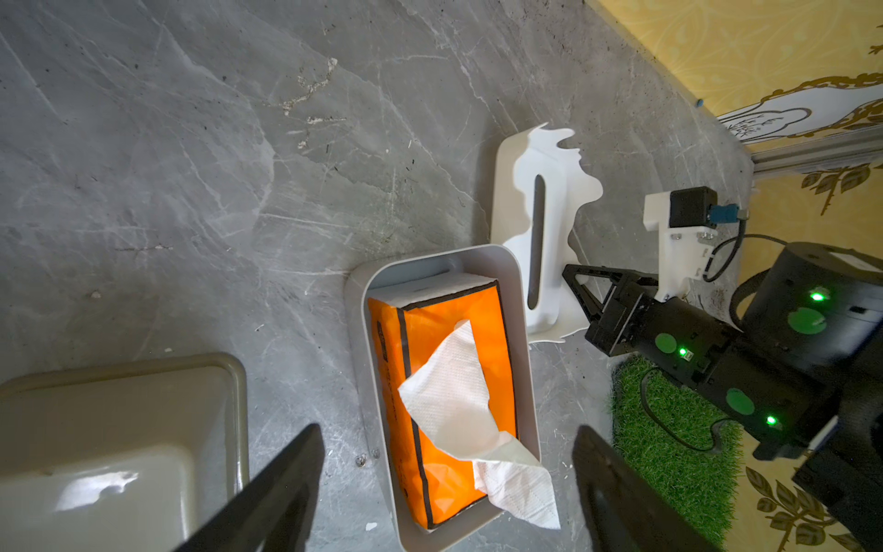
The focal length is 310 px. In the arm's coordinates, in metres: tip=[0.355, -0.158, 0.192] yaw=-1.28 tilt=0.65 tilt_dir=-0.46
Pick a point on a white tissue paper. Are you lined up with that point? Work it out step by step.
White tissue paper: at (446, 395)
Where the gripper would land, going straight down: (343, 332)
Offset right in the picture ≈ 0.042 m
Offset up in the picture ≈ -0.022 m
Picture right, in the arm's axes = (cos(yaw), sin(yaw)) = (cos(-1.28), sin(-1.28)) = (0.287, -0.958)
Picture up, in the arm's axes = (-sin(yaw), cos(yaw)) = (0.958, 0.287)
Move = offset right × picture right + offset up × picture up = 0.042 × (0.287, -0.958) + (-0.022) × (0.958, 0.287) = (-0.009, -0.047) m
Goal = tip + move = (0.355, -0.158) + (-0.009, -0.047) = (0.346, -0.205) m
Length of the move = √((-0.009)² + (-0.047)²) = 0.048 m
Lined up (within 0.02 m)? 0.048 ≥ 0.02, so no
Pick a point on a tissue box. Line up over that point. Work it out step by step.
Tissue box: at (418, 309)
Where the gripper would land, going straight down: (343, 332)
Offset right in the picture ≈ 0.035 m
Offset up in the picture ≈ 0.024 m
Picture right, in the arm's axes = (cos(yaw), sin(yaw)) = (cos(-1.28), sin(-1.28)) = (0.287, -0.958)
Picture up, in the arm's axes = (-sin(yaw), cos(yaw)) = (0.958, 0.287)
Move = offset right × picture right + offset up × picture up = 0.035 × (0.287, -0.958) + 0.024 × (0.958, 0.287) = (0.033, -0.027) m
Goal = tip + move = (0.355, -0.158) + (0.033, -0.027) = (0.388, -0.185) m
Length of the move = √(0.033² + (-0.027)²) = 0.043 m
Lined up before moving (within 0.02 m)? 0.043 ≥ 0.02, so no
